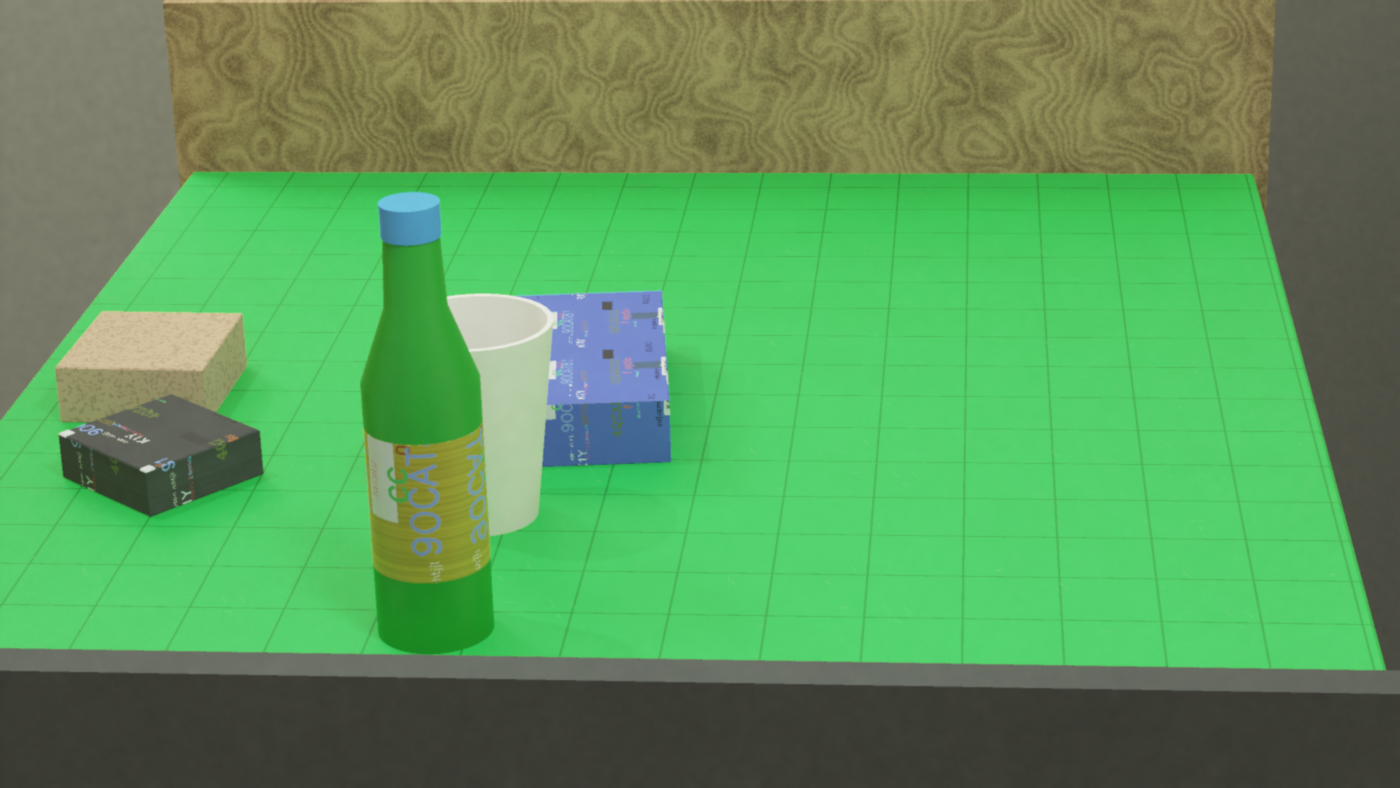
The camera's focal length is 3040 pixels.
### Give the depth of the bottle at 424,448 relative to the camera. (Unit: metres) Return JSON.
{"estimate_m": 1.50}

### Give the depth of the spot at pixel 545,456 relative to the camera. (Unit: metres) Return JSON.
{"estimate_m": 1.76}

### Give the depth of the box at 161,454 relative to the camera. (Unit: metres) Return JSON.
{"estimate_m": 1.72}

